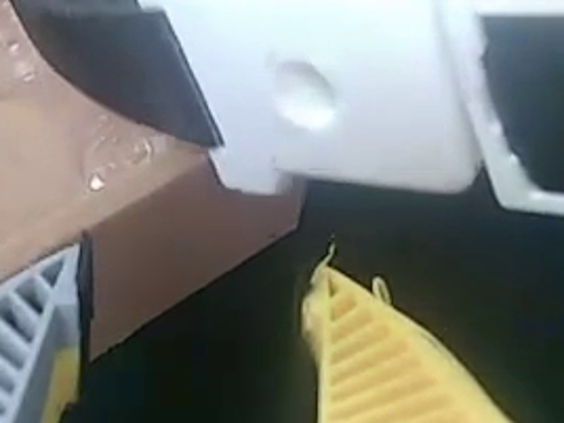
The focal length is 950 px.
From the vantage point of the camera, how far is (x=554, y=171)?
95 millimetres

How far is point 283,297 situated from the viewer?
0.818 ft

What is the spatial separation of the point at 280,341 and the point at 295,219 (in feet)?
0.112

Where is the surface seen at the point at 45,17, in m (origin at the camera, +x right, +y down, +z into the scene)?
(-0.034, -0.028, 0.133)

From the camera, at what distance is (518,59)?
8.8 cm

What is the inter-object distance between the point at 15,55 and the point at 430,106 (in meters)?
0.195

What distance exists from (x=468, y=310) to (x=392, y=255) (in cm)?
2.3

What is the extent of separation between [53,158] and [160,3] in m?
0.160

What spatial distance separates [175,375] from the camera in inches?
9.23

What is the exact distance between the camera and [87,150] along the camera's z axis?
0.872 feet

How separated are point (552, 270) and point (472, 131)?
0.172 meters

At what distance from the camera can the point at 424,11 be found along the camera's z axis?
93 millimetres

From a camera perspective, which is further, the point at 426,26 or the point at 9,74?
the point at 9,74

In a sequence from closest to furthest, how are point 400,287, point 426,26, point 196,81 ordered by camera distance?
1. point 426,26
2. point 196,81
3. point 400,287

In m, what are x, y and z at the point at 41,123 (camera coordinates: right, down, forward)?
(-0.071, -0.025, 0.275)

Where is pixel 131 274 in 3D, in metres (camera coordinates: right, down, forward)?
(-0.033, 0.014, 0.213)

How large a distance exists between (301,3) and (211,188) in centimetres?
11.1

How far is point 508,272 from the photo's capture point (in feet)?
0.859

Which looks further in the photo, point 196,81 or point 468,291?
point 468,291

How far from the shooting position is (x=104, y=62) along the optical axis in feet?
0.430

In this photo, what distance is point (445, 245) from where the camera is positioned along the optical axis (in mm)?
265

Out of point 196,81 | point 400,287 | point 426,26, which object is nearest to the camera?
point 426,26
